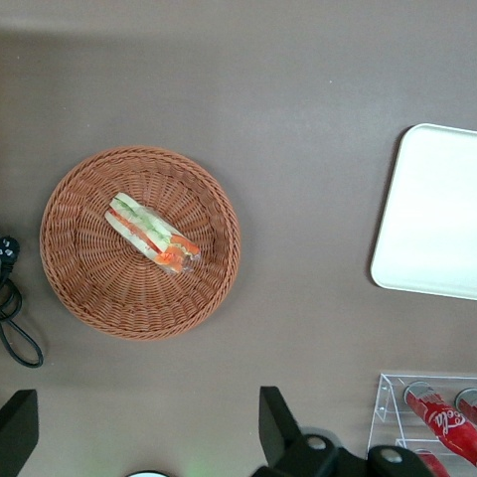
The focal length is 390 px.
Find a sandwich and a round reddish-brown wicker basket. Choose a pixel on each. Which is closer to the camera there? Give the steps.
Sandwich: pixel (153, 235), depth ≈ 52.3 cm
Round reddish-brown wicker basket: pixel (81, 268), depth ≈ 61.2 cm
Compare the depths: 52.3 < 61.2
Answer: sandwich
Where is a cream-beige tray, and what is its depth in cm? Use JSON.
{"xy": [453, 214], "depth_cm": 62.5}
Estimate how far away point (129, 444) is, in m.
0.69
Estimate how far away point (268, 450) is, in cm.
12.9
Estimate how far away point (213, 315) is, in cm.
65.2
